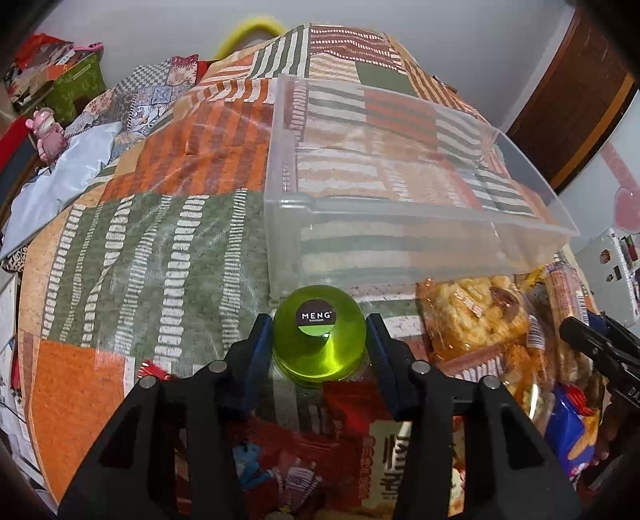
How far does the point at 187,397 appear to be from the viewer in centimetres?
6.2

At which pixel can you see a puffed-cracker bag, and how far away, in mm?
[476, 315], 114 mm

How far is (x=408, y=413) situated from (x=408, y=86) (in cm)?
47.5

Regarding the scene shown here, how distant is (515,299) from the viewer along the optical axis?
125mm

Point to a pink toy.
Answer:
(45, 134)

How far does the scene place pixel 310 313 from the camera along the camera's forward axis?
0.096m

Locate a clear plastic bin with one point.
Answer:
(400, 200)

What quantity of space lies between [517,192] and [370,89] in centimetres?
26.1

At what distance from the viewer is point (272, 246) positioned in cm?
10.3

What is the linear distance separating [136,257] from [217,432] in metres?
0.133

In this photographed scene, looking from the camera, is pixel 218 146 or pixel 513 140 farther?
pixel 513 140

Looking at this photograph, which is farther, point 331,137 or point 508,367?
point 331,137

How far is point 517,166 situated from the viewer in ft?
0.614

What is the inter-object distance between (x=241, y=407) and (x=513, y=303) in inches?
6.43

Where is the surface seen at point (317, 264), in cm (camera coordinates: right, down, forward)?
(-0.2, 0.3, 12.1)

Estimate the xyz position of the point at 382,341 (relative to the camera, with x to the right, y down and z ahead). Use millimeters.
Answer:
(25, 33, 92)

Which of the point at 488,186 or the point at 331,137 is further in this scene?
the point at 488,186

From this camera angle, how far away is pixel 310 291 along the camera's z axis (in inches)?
4.27

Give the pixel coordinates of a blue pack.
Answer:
(576, 432)

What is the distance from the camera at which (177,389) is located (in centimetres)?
6.5

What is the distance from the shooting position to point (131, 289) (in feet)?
0.389
